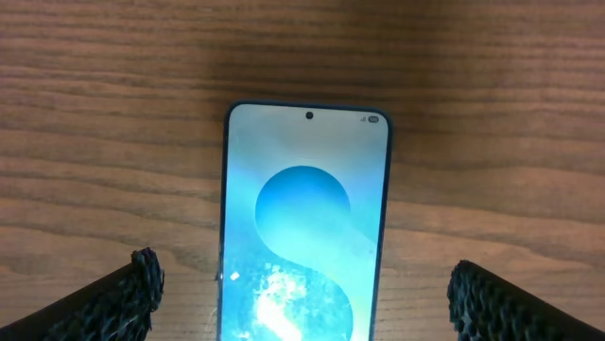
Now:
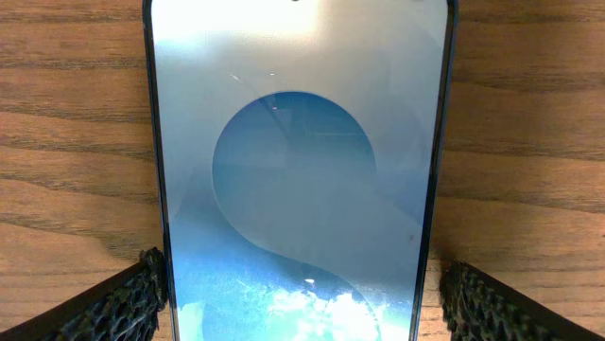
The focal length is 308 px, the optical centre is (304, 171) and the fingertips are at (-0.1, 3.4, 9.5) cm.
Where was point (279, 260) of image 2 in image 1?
[292, 264]
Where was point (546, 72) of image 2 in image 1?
[445, 159]
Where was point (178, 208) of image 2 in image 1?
[231, 231]
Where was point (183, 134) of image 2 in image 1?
[240, 185]
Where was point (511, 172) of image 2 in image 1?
[429, 215]
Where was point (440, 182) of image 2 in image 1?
[388, 219]
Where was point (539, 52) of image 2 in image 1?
[440, 149]
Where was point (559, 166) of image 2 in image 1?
[456, 211]
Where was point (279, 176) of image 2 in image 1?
[295, 213]
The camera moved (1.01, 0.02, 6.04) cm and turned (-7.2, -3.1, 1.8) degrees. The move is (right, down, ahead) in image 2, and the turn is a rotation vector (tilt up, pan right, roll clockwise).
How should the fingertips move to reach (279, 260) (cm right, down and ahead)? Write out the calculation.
Same point in image 1: (292, 264)
Lens distortion: small
Without the rotation = (292, 264) rotated by (7.2, 3.1, -1.8) degrees = (311, 223)
Parallax in y = 223 − 260 = -37 px
Pixels from centre = 223 − 171 = 52 px
Depth = (focal length × move down − pixels from centre × move ahead) ÷ parallax = (308 × 0.02 − 52 × 6.04) ÷ (-37) = (6.16 − 314.08) ÷ (-37) = -307.92 ÷ (-37) = 8.3 cm
Right of the camera = (x − centre x) × depth ÷ focal length = (279 − 304) × 8.3 ÷ 308 = -0.7 cm
Down from the camera = (y − centre y) × depth ÷ focal length = (260 − 171) × 8.3 ÷ 308 = 2.4 cm
Offset = (right, down, depth) − fingertips = (-0.7, 2.4, 8.3) − (-0.1, 3.4, 9.5) = (-0.6, -1.0, -1.2) cm
Would closing now pinch that exact spot? maybe
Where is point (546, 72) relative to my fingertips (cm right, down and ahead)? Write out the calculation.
Same point in image 1: (445, 159)
Lens distortion: small
Without the rotation = (445, 159) rotated by (7.2, 3.1, -1.8) degrees = (467, 114)
Parallax in x = 467 − 546 = -79 px
Pixels from centre = 467 − 304 = 163 px
Depth = (focal length × move right − pixels from centre × move ahead) ÷ parallax = (308 × 1.01 − 163 × 6.04) ÷ (-79) = (311.08 − 984.52) ÷ (-79) = -673.44 ÷ (-79) = 8.5 cm
Right of the camera = (x − centre x) × depth ÷ focal length = (546 − 304) × 8.5 ÷ 308 = 6.7 cm
Down from the camera = (y − centre y) × depth ÷ focal length = (72 − 171) × 8.5 ÷ 308 = -2.7 cm
Offset = (right, down, depth) − fingertips = (6.7, -2.7, 8.5) − (-0.1, 3.4, 9.5) = (6.8, -6.1, -1.0) cm
Would closing now pinch that exact spot? no
